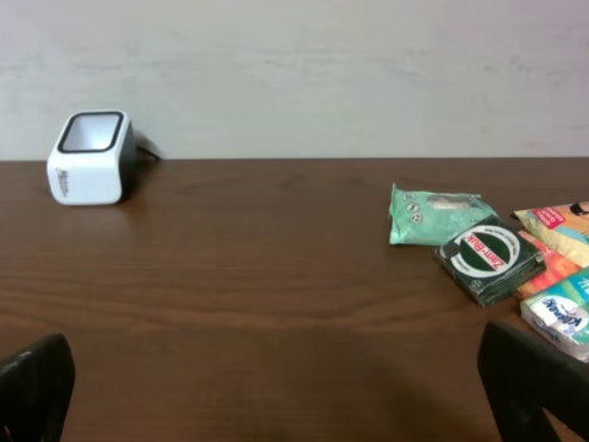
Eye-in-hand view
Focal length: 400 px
Prompt: Figure out whether the spot at 270,337 or the spot at 180,255 is nearer the camera. Answer in a sentence.
Response: Between the spot at 180,255 and the spot at 270,337, the one that comes first in depth is the spot at 270,337.

Prompt: Tell which is farther away: the spot at 258,139 or the spot at 441,291. Answer in a sentence.
Response: Of the two, the spot at 258,139 and the spot at 441,291, the farther is the spot at 258,139.

Prompt: How much farther away does the spot at 481,117 sit than the spot at 142,312? Answer in a sentence.
Response: In this image, the spot at 481,117 is behind the spot at 142,312 by roughly 27.0 centimeters.

Prompt: 60 centimeters: is the spot at 58,323 farther than that from the camera? (Y/N)
Response: N

Prompt: Please compute the straight-line distance between the spot at 481,117 and the spot at 441,291. Answer in a sentence.
Response: The straight-line distance between the spot at 481,117 and the spot at 441,291 is 35.5 centimeters.

